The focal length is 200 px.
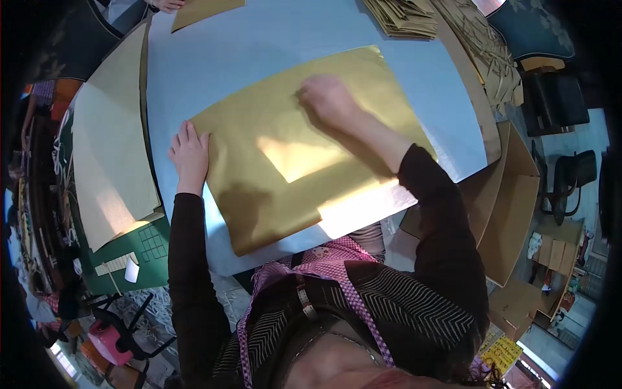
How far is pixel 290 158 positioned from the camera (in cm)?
40.0

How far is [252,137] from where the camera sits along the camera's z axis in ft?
1.273

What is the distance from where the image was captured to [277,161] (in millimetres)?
398

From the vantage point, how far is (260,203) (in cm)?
39.4

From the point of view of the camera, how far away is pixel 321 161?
1.325 feet

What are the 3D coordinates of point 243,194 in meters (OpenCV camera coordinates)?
(-0.139, -0.006, 0.396)

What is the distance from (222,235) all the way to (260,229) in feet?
0.331

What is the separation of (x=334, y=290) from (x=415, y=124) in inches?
15.41

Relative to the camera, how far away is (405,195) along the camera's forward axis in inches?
16.85

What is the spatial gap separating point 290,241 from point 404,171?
267 mm

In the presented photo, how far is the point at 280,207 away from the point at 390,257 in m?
0.878

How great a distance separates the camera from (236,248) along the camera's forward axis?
38.3cm

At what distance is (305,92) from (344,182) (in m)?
0.194

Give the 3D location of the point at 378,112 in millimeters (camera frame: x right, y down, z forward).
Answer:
(143, -182, 384)

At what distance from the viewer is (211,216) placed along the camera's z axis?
402 millimetres

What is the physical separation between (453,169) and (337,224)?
1.175 ft

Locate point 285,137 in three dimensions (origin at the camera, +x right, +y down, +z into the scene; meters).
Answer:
(-0.052, -0.122, 0.393)

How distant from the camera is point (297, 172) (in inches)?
15.85
